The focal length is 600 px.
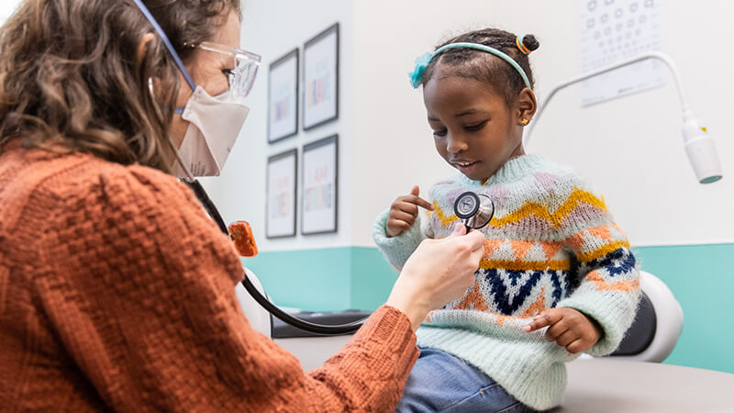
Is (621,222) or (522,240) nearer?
(522,240)

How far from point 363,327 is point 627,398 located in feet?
2.21

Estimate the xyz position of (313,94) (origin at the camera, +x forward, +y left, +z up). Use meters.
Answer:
(2.82, 0.25, 0.52)

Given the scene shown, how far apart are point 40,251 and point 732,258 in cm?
183

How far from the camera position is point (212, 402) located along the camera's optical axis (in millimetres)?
556

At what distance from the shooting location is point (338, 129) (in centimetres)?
264

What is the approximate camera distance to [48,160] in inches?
21.9

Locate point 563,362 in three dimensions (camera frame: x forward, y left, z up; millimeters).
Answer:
(1036, -340, -269)

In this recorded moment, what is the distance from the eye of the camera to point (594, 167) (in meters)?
2.20

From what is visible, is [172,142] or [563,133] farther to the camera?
[563,133]

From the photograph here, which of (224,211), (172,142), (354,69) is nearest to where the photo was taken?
(172,142)

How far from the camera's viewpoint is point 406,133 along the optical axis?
2.62 m

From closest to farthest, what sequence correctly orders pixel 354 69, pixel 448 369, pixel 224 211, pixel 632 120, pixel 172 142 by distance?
pixel 172 142
pixel 448 369
pixel 632 120
pixel 354 69
pixel 224 211

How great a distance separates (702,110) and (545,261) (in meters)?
1.17

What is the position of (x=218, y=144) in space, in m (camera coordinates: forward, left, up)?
(0.88, 0.22, 0.09)

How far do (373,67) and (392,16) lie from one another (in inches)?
9.8

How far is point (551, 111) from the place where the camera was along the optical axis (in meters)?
2.36

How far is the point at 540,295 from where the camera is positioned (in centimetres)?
103

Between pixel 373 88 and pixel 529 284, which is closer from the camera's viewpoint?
pixel 529 284

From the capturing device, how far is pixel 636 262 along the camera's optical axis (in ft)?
3.42

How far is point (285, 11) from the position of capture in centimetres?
315

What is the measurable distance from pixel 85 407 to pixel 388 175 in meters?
2.09

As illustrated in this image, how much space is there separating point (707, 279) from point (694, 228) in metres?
0.16
